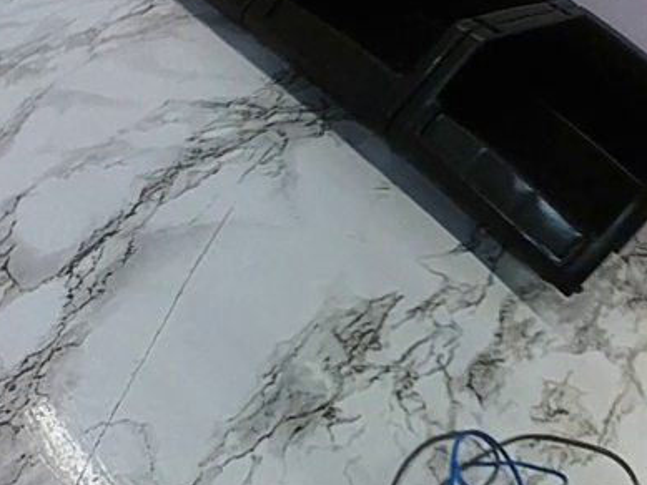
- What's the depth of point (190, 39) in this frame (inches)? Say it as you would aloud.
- Thirteen inches
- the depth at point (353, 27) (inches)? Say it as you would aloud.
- Fifteen inches
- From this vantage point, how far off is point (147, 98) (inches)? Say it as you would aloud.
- Twelve inches
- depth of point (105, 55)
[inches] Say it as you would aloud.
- Twelve inches
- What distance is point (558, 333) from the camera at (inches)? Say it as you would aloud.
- Ten inches
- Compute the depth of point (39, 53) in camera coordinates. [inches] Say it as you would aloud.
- Twelve inches
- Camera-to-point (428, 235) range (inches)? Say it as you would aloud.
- Eleven inches
